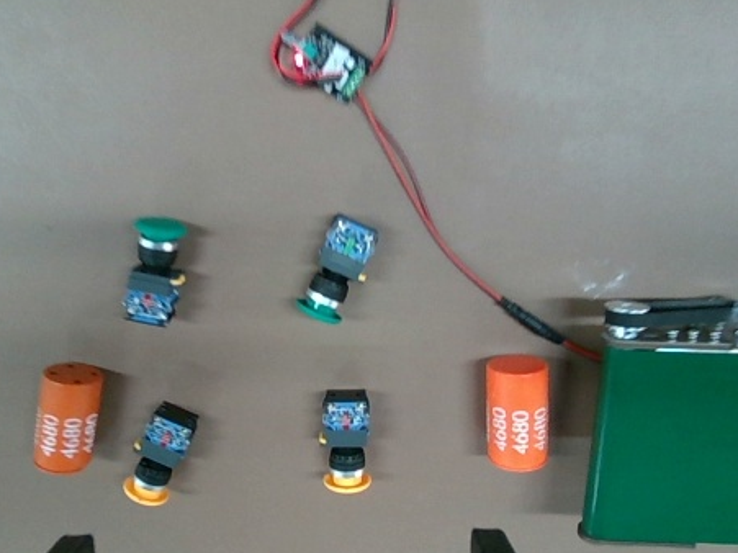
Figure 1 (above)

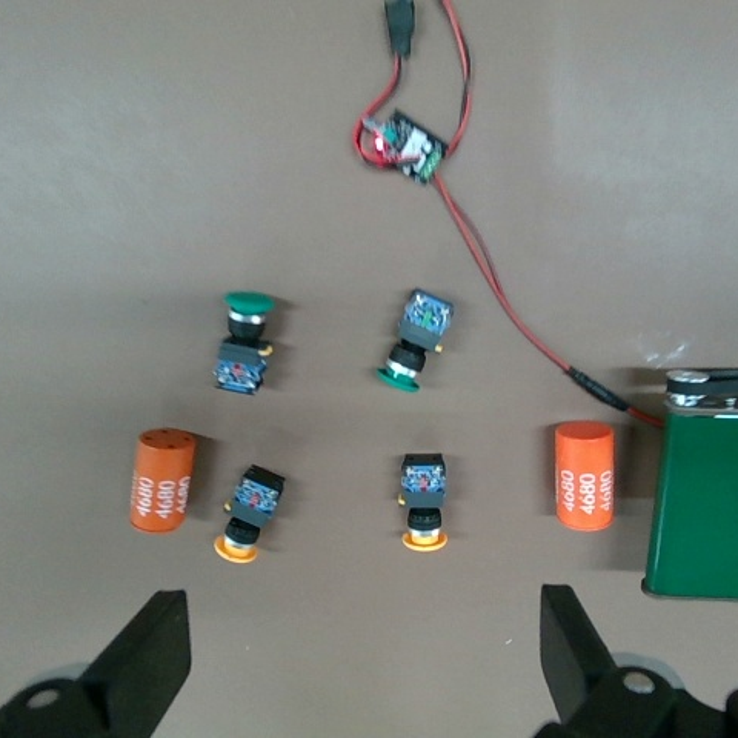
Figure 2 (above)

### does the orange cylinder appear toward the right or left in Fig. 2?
left

